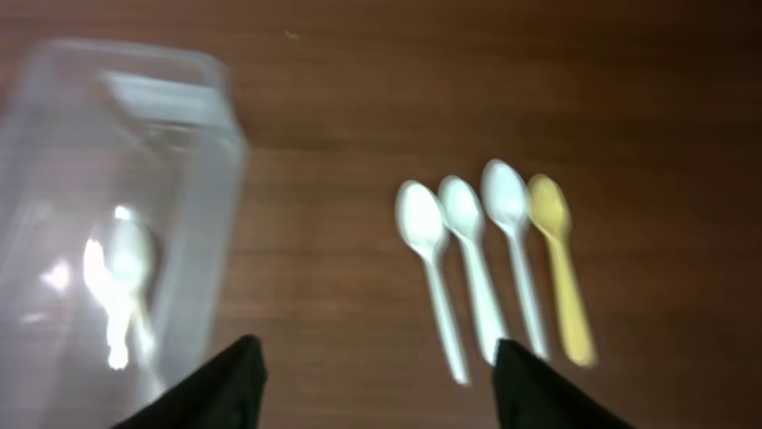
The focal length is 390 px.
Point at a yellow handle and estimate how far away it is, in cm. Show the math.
Position in the image: (573, 317)
Edge pixels: (555, 238), (582, 366)
Apparent span = √((582 - 555)² + (366 - 238)²) = 131 px
Actual span ≈ 10.7 cm
Distance from the camera = focal length · actual span / apparent span = 390 · 10.7 / 131 = 31.9 cm
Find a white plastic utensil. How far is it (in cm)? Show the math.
Position in the image: (419, 210)
Edge pixels: (410, 182), (463, 384)
Apparent span = √((463 - 410)² + (384 - 182)²) = 209 px
Actual span ≈ 17.2 cm
Distance from the camera = focal length · actual span / apparent span = 390 · 17.2 / 209 = 32.1 cm
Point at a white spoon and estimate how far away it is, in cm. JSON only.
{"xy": [464, 219], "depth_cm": 33.5}
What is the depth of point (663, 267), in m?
0.343
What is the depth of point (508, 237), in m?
0.342
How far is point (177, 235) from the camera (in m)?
0.329
